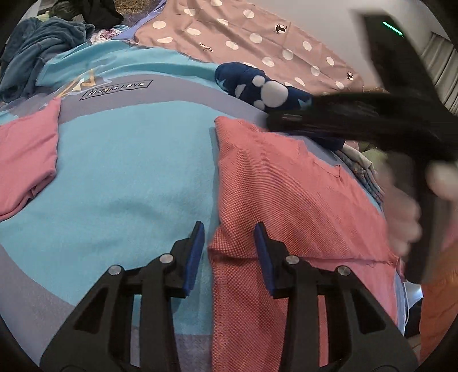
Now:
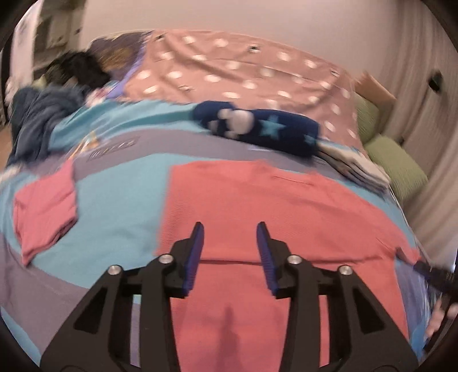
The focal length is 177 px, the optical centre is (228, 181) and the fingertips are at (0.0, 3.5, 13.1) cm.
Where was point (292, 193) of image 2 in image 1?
[327, 184]
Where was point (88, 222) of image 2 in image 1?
[71, 181]
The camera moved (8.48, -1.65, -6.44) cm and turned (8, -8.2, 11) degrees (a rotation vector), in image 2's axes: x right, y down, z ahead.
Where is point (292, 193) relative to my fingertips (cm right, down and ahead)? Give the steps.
Same point in image 1: (327, 184)
Lens distortion: too large to triangulate
Depth ≈ 28.8 cm
Right of the camera ≈ 10.8 cm
Down from the camera ≈ 2.1 cm
From the fingertips = (right, down, depth) − fingertips = (10.8, 2.1, 28.8) − (0.0, 3.5, 13.1) = (10.8, -1.4, 15.7) cm
Between the fingers? no
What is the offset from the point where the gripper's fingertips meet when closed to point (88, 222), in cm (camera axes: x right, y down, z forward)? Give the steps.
Same point in image 1: (71, 181)
Lens distortion: too large to triangulate
Depth ≈ 19.9 cm
Right of the camera ≈ -21.3 cm
Down from the camera ≈ 6.2 cm
From the fingertips = (right, down, depth) − fingertips = (-21.3, 6.2, 19.9) − (0.0, 3.5, 13.1) = (-21.3, 2.7, 6.8) cm
Between the fingers? no
